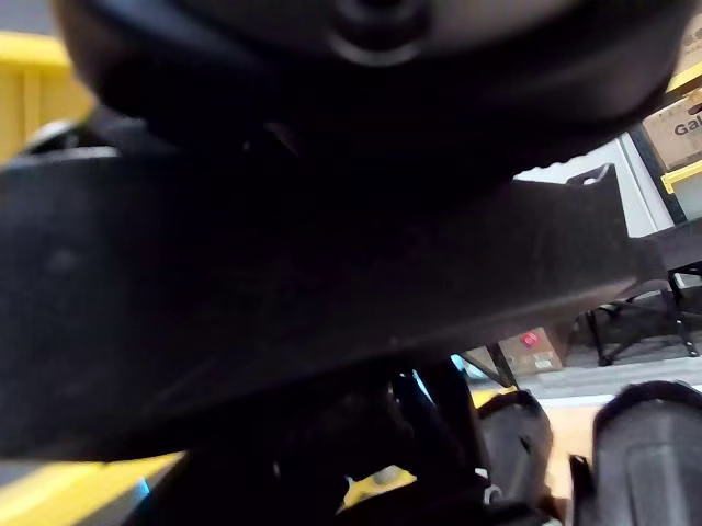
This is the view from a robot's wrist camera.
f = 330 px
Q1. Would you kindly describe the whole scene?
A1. A large, dark, blurry piece of equipment fills much of the view, with bright yellow parts to its left. On the right, there are cardboard boxes, yellow-edged shelving and a white surface in the background. Two dark gripper fingers reach in from the bottom edge.

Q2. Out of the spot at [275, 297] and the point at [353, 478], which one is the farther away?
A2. The point at [353, 478].

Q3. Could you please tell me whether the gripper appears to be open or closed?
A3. Open, with fingers apart.

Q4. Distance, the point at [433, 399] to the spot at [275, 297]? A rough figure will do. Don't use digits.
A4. Nine centimetres.

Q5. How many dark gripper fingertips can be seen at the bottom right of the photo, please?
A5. There are two dark fingertips at the bottom right.

